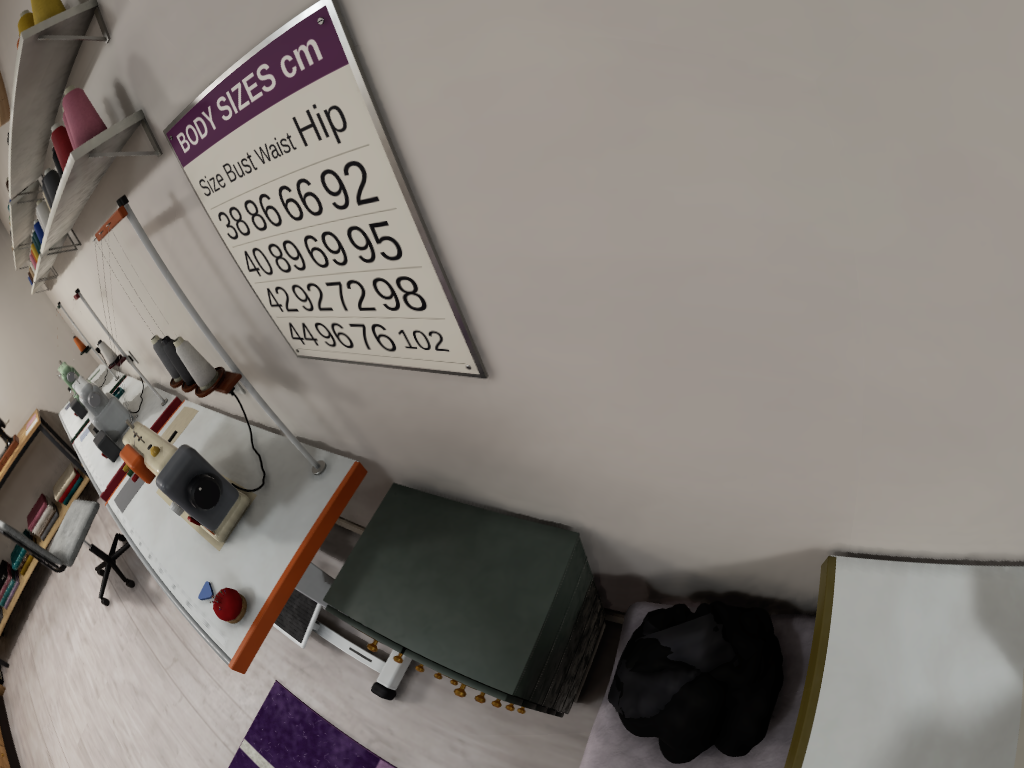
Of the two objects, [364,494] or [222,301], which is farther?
[364,494]

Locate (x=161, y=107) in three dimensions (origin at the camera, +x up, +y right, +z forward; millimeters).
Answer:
(407, -516, 423)

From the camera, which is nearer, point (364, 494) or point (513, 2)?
point (513, 2)

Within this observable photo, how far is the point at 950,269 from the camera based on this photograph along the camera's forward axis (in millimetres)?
229

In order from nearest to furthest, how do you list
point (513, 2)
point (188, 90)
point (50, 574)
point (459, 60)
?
point (513, 2) → point (459, 60) → point (188, 90) → point (50, 574)

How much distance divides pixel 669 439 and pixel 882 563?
1.439ft

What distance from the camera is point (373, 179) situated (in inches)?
15.94

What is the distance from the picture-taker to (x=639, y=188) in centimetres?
32.1

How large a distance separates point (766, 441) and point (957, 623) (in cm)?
49.3

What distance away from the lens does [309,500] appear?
917mm

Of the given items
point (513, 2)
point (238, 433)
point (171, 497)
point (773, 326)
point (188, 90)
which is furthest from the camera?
point (238, 433)

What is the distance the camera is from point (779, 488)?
1.668 ft

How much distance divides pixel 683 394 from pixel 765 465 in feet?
0.519

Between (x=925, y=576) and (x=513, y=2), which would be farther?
(x=925, y=576)

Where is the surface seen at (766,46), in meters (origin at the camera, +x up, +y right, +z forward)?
(0.220, 0.166, 0.199)

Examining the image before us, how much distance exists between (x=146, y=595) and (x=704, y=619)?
107.72 inches

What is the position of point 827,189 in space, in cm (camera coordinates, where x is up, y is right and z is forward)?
(14.3, 23.2, 25.0)

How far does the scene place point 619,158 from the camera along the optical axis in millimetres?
309

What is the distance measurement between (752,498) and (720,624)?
28.9 cm

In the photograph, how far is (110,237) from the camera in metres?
0.809

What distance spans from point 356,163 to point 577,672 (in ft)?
3.873

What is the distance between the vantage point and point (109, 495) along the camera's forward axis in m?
1.226

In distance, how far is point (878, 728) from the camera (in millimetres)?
326
